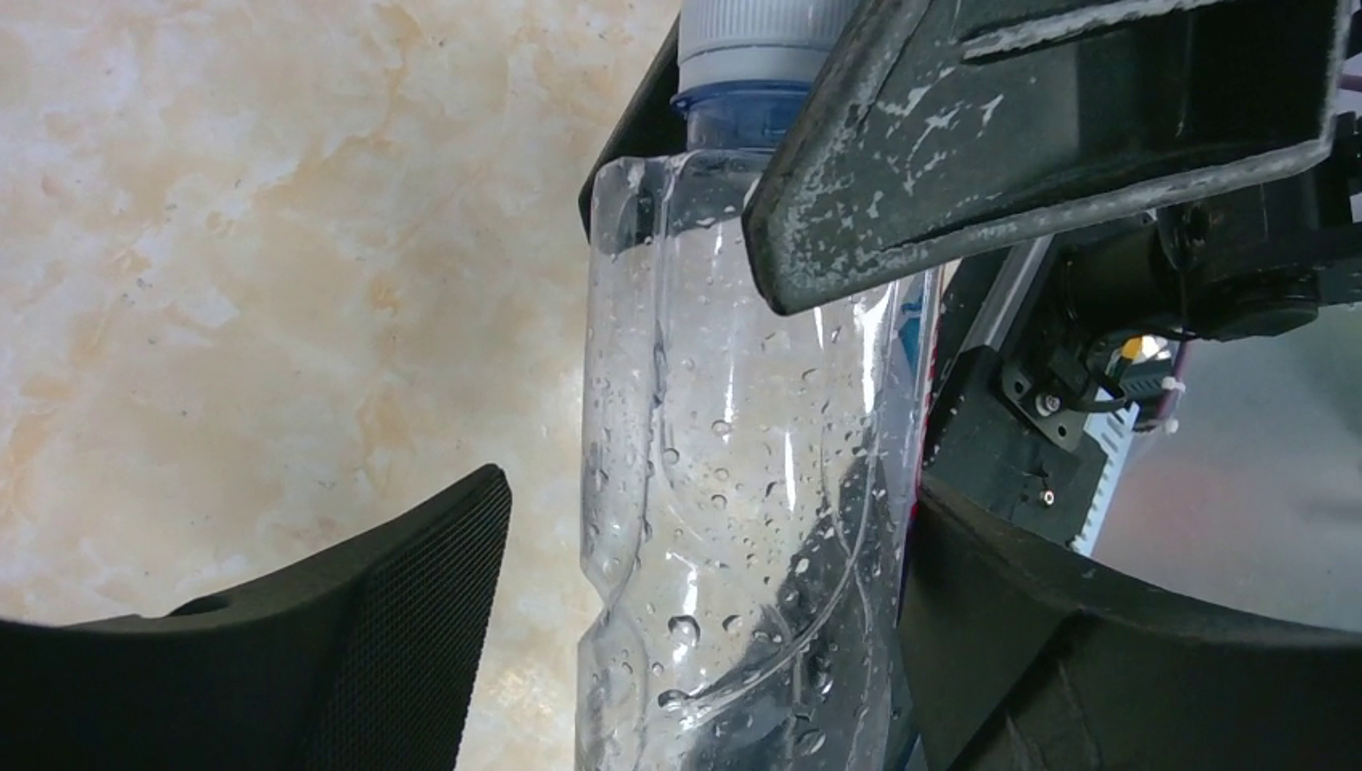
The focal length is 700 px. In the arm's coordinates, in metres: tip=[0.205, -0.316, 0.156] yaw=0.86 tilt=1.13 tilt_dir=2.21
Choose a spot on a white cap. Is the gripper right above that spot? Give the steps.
White cap: pixel (749, 39)
Going straight down, the gripper lands at: (692, 475)
Offset right in the image ≈ -0.022 m (measured parallel to the ground, though from here the point appears right of the landing spot)
Offset up in the image ≈ 0.051 m
Image right, in the arm's axes = (cos(yaw), sin(yaw)) = (cos(0.86), sin(0.86)) = (0.652, 0.758)
Image up, in the arm's axes = (-sin(yaw), cos(yaw)) = (-0.758, 0.652)
Move = offset right × image right + offset up × image up = -0.022 × (0.652, 0.758) + 0.051 × (-0.758, 0.652) = (-0.053, 0.017) m
New position = tip + move = (0.205, -0.316) + (-0.053, 0.017) = (0.152, -0.299) m
Length of the move = √((-0.053)² + 0.017²) = 0.056 m
Lined up (within 0.02 m)? 0.056 ≥ 0.02, so no
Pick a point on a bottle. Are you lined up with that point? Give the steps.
Bottle: pixel (754, 408)
Going straight down, the gripper lands at: (692, 475)
Offset right in the image ≈ -0.017 m (measured parallel to the ground, though from here the point appears right of the landing spot)
Offset up in the image ≈ 0.004 m
Image right, in the arm's axes = (cos(yaw), sin(yaw)) = (cos(0.86), sin(0.86)) = (0.652, 0.758)
Image up, in the arm's axes = (-sin(yaw), cos(yaw)) = (-0.758, 0.652)
Move = offset right × image right + offset up × image up = -0.017 × (0.652, 0.758) + 0.004 × (-0.758, 0.652) = (-0.014, -0.010) m
New position = tip + move = (0.205, -0.316) + (-0.014, -0.010) = (0.191, -0.326) m
Length of the move = √((-0.014)² + (-0.010)²) = 0.017 m
Lined up (within 0.02 m)? 0.017 < 0.02, so yes
